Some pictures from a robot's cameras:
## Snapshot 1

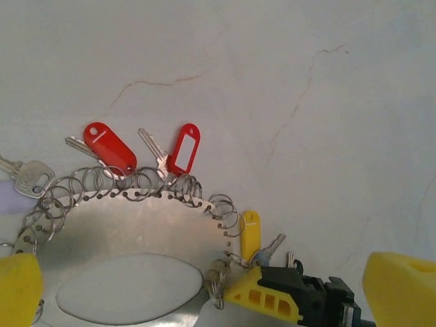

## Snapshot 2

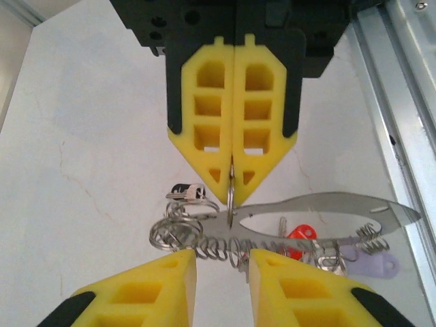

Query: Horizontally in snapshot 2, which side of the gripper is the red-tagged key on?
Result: right
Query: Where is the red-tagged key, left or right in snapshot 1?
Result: left
